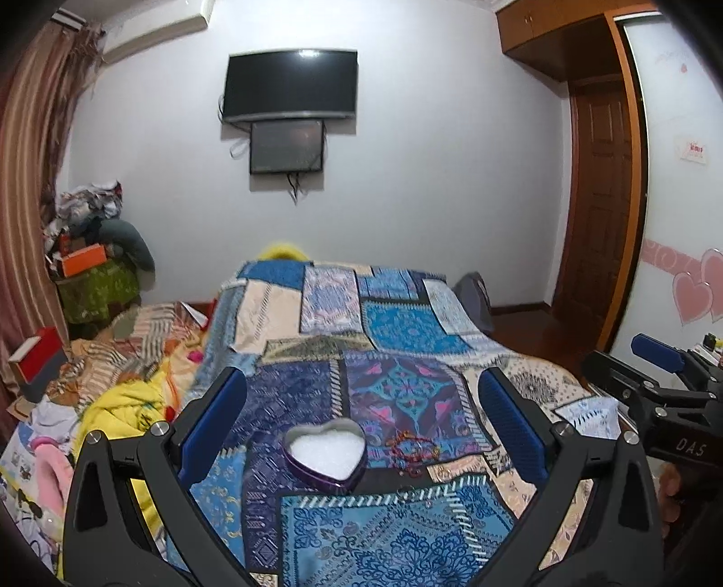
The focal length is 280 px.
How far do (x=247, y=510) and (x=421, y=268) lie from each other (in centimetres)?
164.2

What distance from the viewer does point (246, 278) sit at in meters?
0.770

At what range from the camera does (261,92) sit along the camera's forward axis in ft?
3.650

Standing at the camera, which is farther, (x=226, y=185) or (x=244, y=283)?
(x=226, y=185)

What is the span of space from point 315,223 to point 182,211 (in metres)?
0.809

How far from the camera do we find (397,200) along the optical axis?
154.3 centimetres

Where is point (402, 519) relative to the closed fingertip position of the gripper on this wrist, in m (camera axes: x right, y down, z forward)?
(0.041, 0.202, 0.084)

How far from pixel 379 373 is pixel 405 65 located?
1693 mm

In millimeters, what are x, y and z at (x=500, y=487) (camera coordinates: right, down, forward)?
(165, 237, 241)

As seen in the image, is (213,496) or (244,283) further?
(244,283)

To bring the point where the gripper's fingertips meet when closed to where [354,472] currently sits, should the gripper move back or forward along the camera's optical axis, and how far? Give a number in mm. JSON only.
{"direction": "forward", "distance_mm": 120}

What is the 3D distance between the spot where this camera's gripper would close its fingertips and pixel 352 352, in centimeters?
38.3

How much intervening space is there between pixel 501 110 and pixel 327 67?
117.3 centimetres

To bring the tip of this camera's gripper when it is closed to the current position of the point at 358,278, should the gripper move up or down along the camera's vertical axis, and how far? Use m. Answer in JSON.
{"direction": "up", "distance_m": 0.075}

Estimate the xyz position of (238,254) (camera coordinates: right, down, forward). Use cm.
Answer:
(-71.4, -21.2, 148.1)

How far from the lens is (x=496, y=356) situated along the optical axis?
52.4cm

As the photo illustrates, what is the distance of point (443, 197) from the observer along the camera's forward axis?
158.1cm

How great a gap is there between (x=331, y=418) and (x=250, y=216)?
4.434 ft

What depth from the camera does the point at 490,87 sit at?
1.349 metres

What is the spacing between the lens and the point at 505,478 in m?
0.249

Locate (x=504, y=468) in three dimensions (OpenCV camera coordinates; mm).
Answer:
(177, 222, 263)

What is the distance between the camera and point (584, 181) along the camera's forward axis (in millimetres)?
1473

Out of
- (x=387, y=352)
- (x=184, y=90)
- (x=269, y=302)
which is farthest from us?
(x=184, y=90)

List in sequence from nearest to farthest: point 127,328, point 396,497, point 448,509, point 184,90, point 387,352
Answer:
point 448,509, point 396,497, point 387,352, point 127,328, point 184,90

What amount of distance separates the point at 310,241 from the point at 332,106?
77.3cm

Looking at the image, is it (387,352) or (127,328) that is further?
(127,328)

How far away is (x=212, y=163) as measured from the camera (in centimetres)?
126.2
